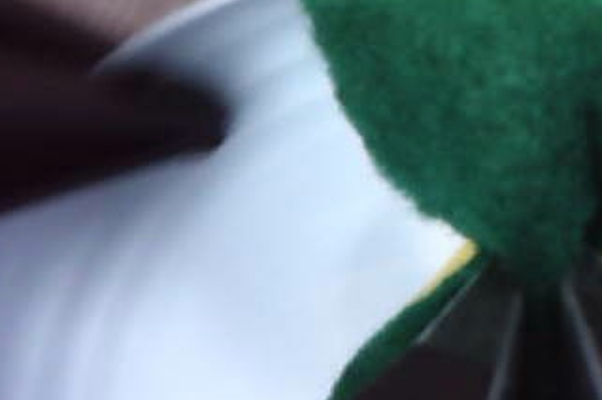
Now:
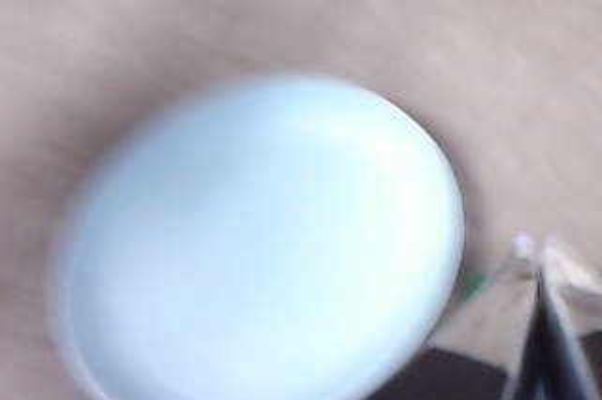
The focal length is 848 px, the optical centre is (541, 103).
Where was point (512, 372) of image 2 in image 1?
on the gripper
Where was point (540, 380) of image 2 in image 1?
on the gripper
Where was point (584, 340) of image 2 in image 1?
on the gripper
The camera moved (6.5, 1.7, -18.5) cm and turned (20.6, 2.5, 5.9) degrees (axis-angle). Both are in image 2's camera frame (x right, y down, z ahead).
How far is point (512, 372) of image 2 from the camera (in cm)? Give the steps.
In image 1: it moves with the camera, so can't triangulate
Depth by eye ≈ 9.2 cm
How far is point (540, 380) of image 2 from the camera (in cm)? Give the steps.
In image 1: it moves with the camera, so can't triangulate
Depth by eye ≈ 12.2 cm
